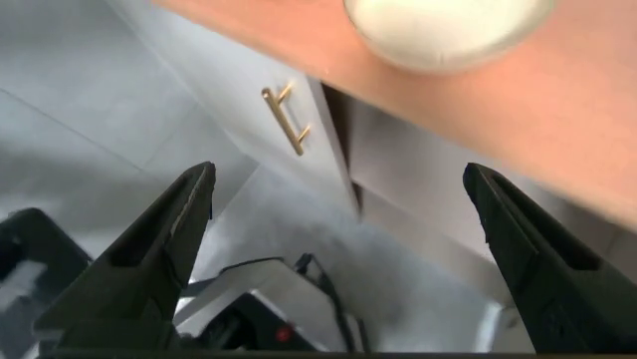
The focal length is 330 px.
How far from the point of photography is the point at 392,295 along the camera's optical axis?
2.758 ft

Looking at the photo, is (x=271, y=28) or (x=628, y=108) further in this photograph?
(x=271, y=28)

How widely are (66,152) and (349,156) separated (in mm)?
529

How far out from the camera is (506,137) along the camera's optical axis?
185 mm

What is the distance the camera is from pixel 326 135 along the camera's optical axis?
423mm

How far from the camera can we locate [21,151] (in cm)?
54.6

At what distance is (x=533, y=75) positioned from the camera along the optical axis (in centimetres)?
20.1

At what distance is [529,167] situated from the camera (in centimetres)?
17.7

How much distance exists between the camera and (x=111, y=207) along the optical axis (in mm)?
739

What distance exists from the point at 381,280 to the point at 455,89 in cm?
73.7

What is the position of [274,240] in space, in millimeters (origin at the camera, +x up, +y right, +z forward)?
(-187, -132, 986)

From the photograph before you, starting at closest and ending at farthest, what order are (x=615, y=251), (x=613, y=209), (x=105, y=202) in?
(x=613, y=209) → (x=615, y=251) → (x=105, y=202)

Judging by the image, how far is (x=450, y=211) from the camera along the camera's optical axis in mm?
514

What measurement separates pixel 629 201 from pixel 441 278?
2.327 feet

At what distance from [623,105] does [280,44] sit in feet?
0.722

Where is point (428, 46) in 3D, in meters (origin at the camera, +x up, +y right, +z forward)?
(0.087, 0.073, 0.212)

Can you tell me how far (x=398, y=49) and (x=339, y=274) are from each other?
770 mm

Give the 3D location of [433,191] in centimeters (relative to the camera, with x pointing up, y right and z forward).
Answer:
(-2.1, 19.0, 53.1)

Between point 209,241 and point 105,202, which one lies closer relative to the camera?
point 105,202

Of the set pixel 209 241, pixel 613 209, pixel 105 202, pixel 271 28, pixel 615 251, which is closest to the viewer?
pixel 613 209

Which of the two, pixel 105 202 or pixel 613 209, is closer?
pixel 613 209

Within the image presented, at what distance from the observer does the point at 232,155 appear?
0.947 meters

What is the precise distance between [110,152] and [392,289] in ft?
2.403
